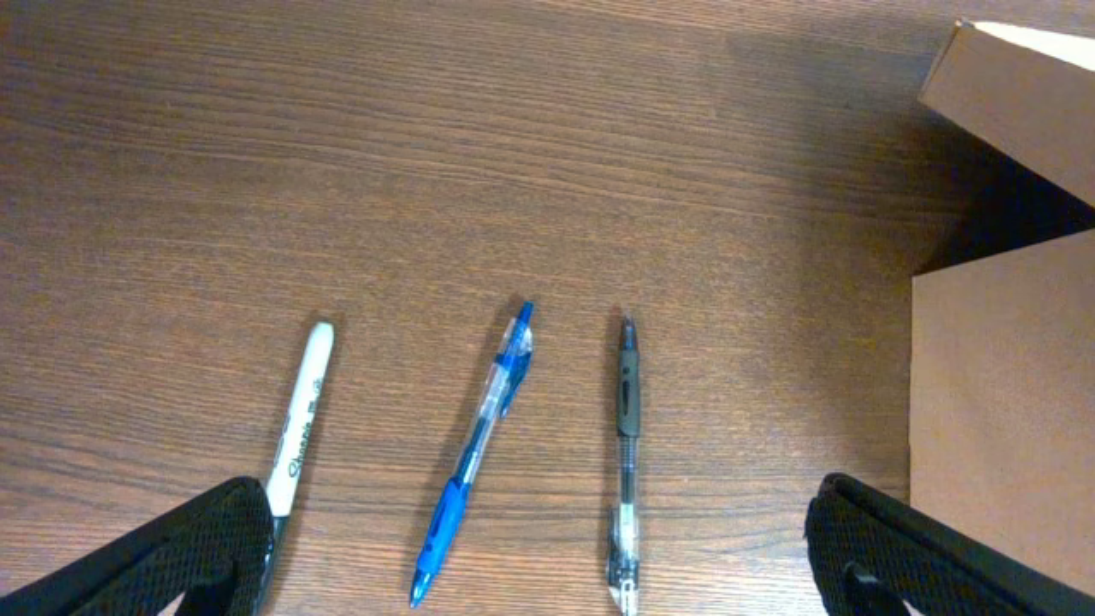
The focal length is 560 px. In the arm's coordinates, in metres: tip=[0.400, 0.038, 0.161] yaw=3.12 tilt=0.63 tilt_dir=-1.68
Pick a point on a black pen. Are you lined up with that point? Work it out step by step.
Black pen: at (627, 459)
Going straight down, the gripper lands at: (521, 441)
Offset right in the image: about 0.050 m
Offset up in the image: about -0.008 m
Image right, in the arm's axes = (cos(yaw), sin(yaw)) = (cos(3.12), sin(3.12)) = (-1.000, 0.022)
Image up, in the arm's axes = (-sin(yaw), cos(yaw)) = (-0.022, -1.000)
Move = offset right * image right + offset up * image up = 0.050 * (-1.000, 0.022) + (-0.008) * (-0.022, -1.000) = (-0.050, 0.009) m
Target = tip + move = (0.400, 0.038) + (-0.050, 0.009) = (0.350, 0.047) m
Distance to move = sqrt((-0.050)^2 + 0.009^2) = 0.051 m
Lined up (within 0.02 m)? 0.051 >= 0.02, so no
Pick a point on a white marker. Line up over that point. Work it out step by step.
White marker: at (301, 416)
Going straight down, the gripper lands at: (521, 441)
Offset right in the image: about -0.098 m
Offset up in the image: about 0.010 m
Image right, in the arm's axes = (cos(yaw), sin(yaw)) = (cos(3.12), sin(3.12)) = (-1.000, 0.022)
Image up, in the arm's axes = (-sin(yaw), cos(yaw)) = (-0.022, -1.000)
Move = offset right * image right + offset up * image up = -0.098 * (-1.000, 0.022) + 0.010 * (-0.022, -1.000) = (0.098, -0.012) m
Target = tip + move = (0.400, 0.038) + (0.098, -0.012) = (0.498, 0.026) m
Distance to move = sqrt(0.098^2 + (-0.012)^2) = 0.099 m
Lined up before the move (within 0.02 m)? 0.099 >= 0.02, so no
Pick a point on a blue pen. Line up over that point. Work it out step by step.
Blue pen: at (474, 454)
Going straight down, the gripper lands at: (521, 441)
Offset right in the image: about -0.022 m
Offset up in the image: about -0.005 m
Image right, in the arm's axes = (cos(yaw), sin(yaw)) = (cos(3.12), sin(3.12)) = (-1.000, 0.022)
Image up, in the arm's axes = (-sin(yaw), cos(yaw)) = (-0.022, -1.000)
Move = offset right * image right + offset up * image up = -0.022 * (-1.000, 0.022) + (-0.005) * (-0.022, -1.000) = (0.022, 0.005) m
Target = tip + move = (0.400, 0.038) + (0.022, 0.005) = (0.422, 0.043) m
Distance to move = sqrt(0.022^2 + 0.005^2) = 0.023 m
Lined up before the move (within 0.02 m)? 0.023 >= 0.02, so no
